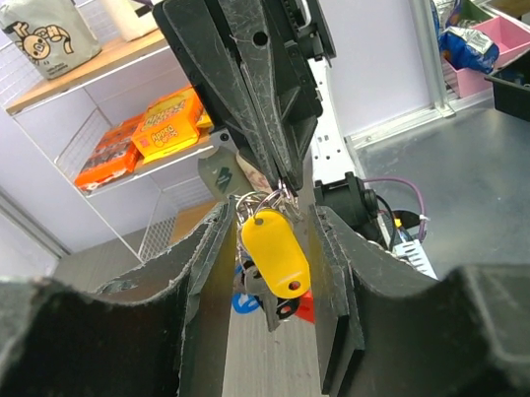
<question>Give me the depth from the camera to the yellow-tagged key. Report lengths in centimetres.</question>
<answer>16.9 centimeters</answer>
